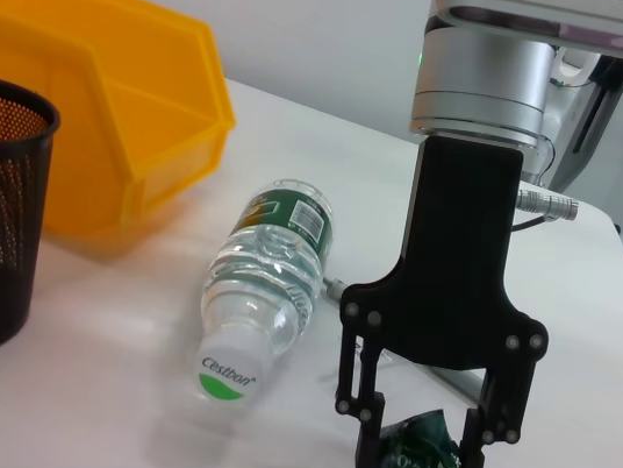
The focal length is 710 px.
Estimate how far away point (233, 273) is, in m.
0.350
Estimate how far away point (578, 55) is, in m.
1.770
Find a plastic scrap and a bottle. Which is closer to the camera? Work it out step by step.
Plastic scrap: at (422, 453), depth ≈ 31.1 cm
Bottle: at (263, 281), depth ≈ 34.8 cm
Depths: 31.1 < 34.8
Answer: plastic scrap
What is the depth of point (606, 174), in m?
1.986
